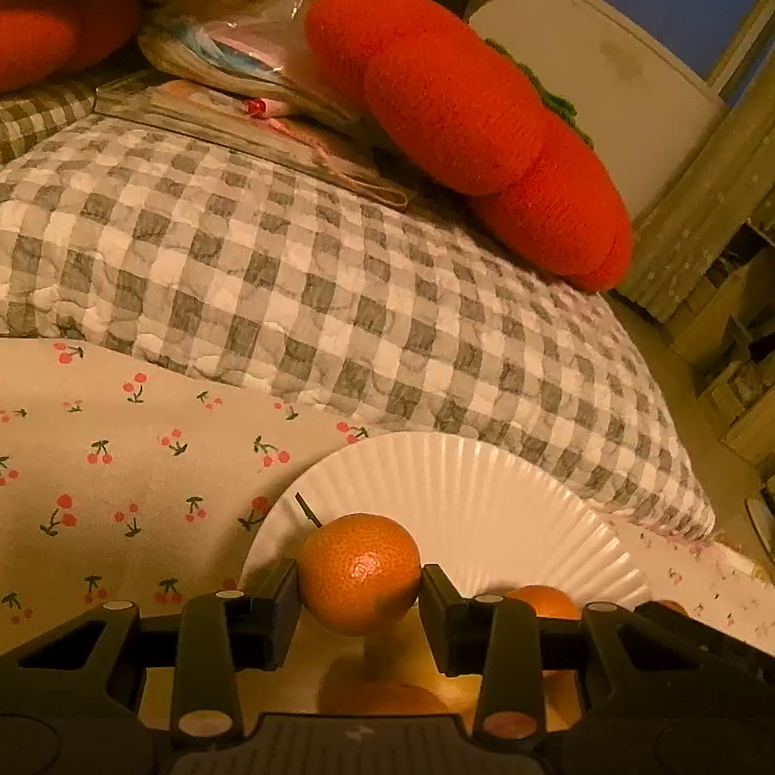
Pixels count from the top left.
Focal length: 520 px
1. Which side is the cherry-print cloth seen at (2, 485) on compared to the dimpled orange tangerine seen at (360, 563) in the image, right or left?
left
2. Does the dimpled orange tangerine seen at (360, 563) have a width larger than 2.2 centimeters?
yes
